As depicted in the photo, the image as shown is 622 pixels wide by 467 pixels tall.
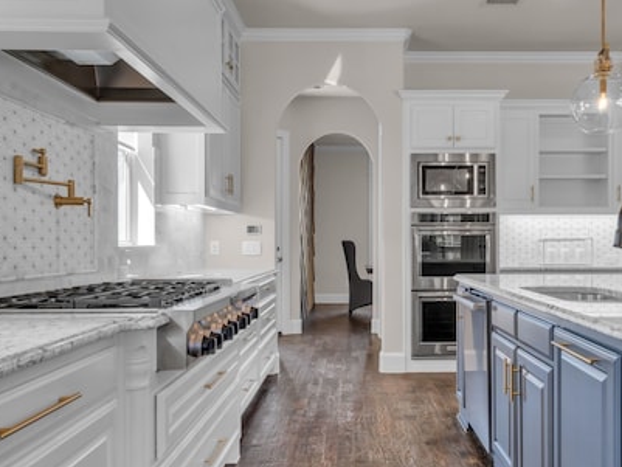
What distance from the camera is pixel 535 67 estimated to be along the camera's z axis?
18.6ft

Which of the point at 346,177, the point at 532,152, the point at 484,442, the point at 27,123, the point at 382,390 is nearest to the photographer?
the point at 27,123

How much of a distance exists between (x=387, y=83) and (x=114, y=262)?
123 inches

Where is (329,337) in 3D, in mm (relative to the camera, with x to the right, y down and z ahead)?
(221, 1200, 6885)

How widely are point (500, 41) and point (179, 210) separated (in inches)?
129

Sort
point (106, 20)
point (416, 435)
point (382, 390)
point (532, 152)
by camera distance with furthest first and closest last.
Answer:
point (532, 152) → point (382, 390) → point (416, 435) → point (106, 20)

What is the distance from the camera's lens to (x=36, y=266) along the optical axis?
2.24 meters

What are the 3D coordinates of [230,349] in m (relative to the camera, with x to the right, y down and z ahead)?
(-0.36, 0.52, 2.70)

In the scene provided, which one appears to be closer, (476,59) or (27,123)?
(27,123)

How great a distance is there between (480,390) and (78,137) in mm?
2144

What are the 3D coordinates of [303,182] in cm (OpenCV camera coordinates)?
(-10, -70, 837)

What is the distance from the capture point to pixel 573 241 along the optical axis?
526 cm

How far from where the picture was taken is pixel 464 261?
16.5 feet

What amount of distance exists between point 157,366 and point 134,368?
0.11 m

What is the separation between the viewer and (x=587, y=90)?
3.15 metres

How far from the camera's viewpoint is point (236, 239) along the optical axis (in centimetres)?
521

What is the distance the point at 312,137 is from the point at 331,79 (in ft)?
7.36

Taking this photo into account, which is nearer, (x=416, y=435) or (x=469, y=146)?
(x=416, y=435)

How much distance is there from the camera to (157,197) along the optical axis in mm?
3636

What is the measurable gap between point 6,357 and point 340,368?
14.2 ft

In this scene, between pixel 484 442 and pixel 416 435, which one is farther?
pixel 416 435

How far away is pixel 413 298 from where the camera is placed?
506 centimetres

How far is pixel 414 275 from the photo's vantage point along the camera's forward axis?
199 inches
